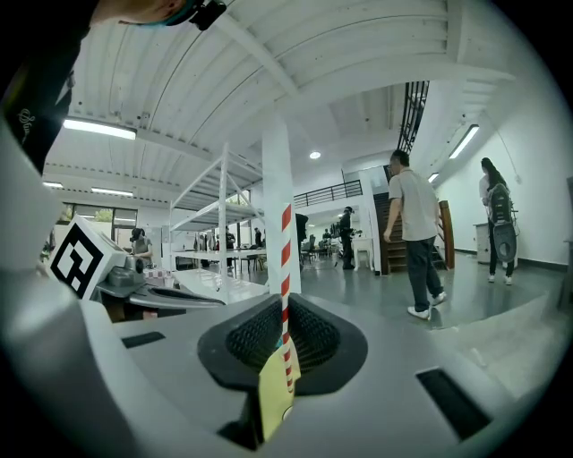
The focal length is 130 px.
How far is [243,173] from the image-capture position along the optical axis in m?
1.44

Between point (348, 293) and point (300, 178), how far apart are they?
723.6 cm

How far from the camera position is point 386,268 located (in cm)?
226.6

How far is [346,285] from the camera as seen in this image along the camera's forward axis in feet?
7.10

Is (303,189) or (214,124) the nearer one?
(214,124)

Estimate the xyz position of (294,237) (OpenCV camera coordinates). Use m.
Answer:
(0.078, 0.111, 1.367)

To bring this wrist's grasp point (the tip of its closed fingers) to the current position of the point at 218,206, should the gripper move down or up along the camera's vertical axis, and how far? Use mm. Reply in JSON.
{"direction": "up", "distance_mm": 221}

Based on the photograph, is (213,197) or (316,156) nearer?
(213,197)

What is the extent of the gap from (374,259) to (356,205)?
4.21m

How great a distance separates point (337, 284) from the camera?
2297 millimetres

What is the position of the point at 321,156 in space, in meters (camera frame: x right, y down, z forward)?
(1.828, -3.646, 6.436)

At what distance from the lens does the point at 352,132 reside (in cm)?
502.6

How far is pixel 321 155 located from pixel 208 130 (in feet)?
19.42

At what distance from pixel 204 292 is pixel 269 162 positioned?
1.58 metres

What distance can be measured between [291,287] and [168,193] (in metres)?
4.78

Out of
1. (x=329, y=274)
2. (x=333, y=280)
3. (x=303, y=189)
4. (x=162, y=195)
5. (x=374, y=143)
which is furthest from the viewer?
(x=303, y=189)

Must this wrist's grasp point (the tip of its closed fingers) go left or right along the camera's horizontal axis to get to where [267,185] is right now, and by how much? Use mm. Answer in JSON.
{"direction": "left", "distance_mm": 192}

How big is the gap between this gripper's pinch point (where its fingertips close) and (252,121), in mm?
2336

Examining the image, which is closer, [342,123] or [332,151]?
[342,123]

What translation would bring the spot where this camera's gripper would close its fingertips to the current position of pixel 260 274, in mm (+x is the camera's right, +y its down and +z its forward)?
(-725, 1274, 3514)

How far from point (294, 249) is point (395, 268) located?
2.42 meters

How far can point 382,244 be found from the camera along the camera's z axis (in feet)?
7.70

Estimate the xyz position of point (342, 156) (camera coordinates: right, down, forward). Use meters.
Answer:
(2.890, -3.644, 6.260)

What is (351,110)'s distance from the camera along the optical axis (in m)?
3.83

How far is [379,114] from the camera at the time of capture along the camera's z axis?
150.72 inches

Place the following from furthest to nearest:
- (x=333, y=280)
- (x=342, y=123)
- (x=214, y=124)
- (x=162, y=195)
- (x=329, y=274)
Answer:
(x=342, y=123)
(x=162, y=195)
(x=329, y=274)
(x=333, y=280)
(x=214, y=124)
